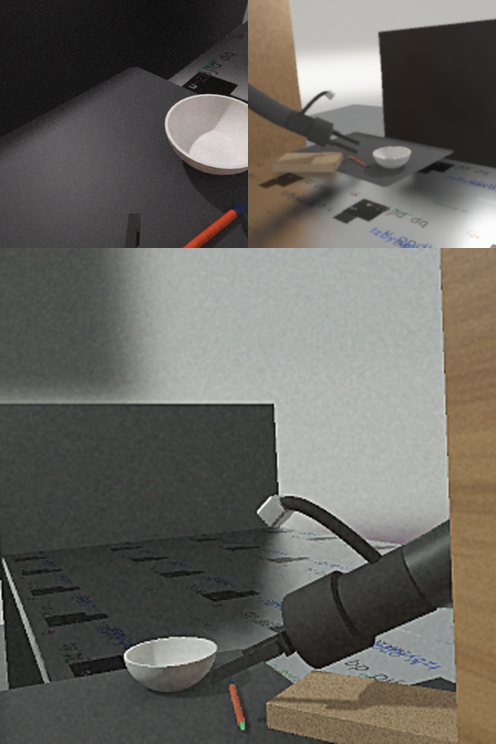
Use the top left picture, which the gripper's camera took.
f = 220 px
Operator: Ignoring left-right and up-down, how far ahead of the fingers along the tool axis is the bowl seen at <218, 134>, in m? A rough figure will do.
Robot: about 0.13 m
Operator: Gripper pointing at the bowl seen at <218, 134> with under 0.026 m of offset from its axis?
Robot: nope
